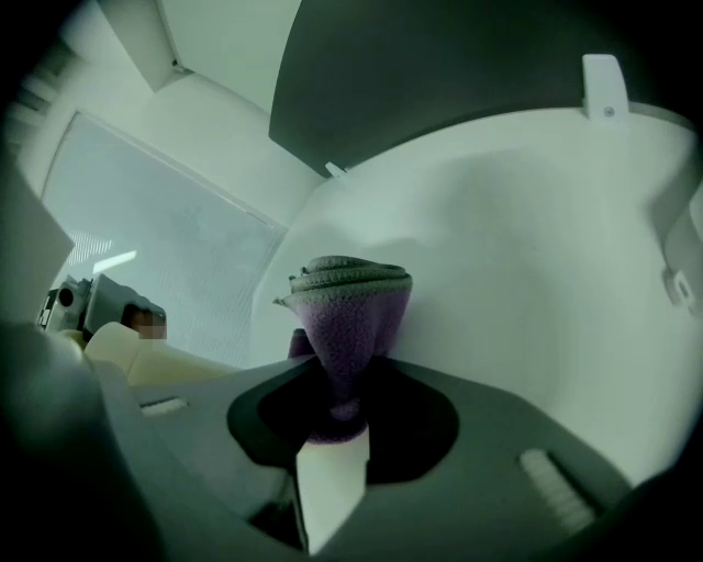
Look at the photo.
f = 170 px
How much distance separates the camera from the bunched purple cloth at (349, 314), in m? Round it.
approx. 0.08 m
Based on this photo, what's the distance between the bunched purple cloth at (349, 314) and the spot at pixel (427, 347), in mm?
approx. 62 mm
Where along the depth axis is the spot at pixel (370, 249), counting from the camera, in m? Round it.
approx. 0.19 m
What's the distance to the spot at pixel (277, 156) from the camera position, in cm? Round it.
approx. 70 cm
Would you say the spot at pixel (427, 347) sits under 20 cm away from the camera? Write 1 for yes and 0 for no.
1
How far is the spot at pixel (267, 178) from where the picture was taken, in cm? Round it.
approx. 72 cm
